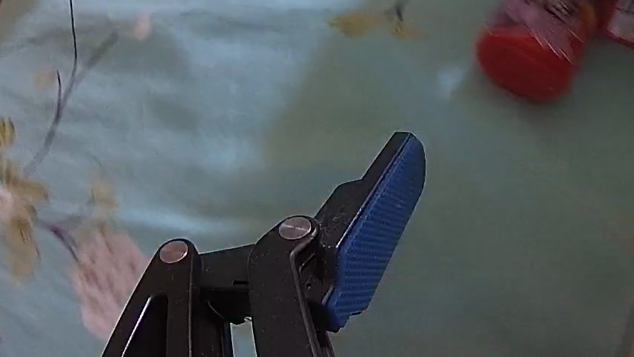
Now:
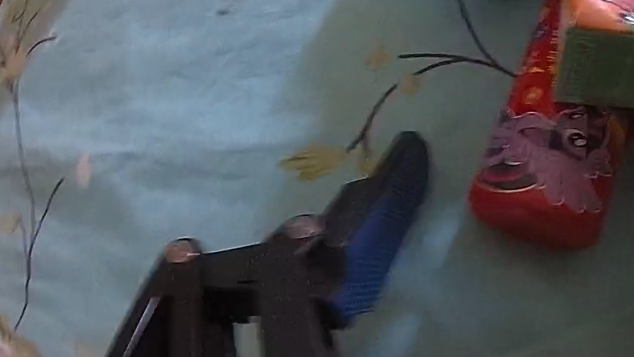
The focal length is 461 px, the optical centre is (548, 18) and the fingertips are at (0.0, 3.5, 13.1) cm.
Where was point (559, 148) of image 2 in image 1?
[548, 13]
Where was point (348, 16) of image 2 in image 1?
out of view
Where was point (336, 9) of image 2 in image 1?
out of view
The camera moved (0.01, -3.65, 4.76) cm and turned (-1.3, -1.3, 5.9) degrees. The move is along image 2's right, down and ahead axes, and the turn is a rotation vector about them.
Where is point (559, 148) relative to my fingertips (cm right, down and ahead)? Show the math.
Match in image 1: (548, 13)
Lens distortion: small
With the camera's turn undone = (548, 13) rotated by (1.3, 1.3, -5.9) degrees = (557, 2)
Parallax in y = 2 − 148 = -146 px
Pixels from centre = 2 − 18 = -16 px
Depth = (focal length × move down − pixels from centre × move ahead) / parallax = (461 × (-3.65) − (-16) × 4.76) / (-146) = (-1682.65 − (-76.16)) / (-146) = -1606.49 / (-146) = 11.0 cm
Right of the camera = (x − centre x) × depth / focal length = (559 − 548) × 11.0 / 461 = 0.3 cm
Down from the camera = (y − centre y) × depth / focal length = (148 − 18) × 11.0 / 461 = 3.1 cm
Offset = (right, down, depth) − fingertips = (0.3, 3.1, 11.0) − (0.0, 3.5, 13.1) = (0.3, -0.4, -2.1) cm
Between the fingers? yes
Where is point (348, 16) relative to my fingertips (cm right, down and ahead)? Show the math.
Match in image 1: out of view, so can't triangulate
Depth by eye ≈ 15.0 cm
Right of the camera ≈ -7.0 cm
Down from the camera ≈ -0.1 cm
Offset = (right, down, depth) − fingertips = (-7.0, -0.1, 15.0) − (0.0, 3.5, 13.1) = (-7.0, -3.6, 1.9) cm
Between the fingers? no
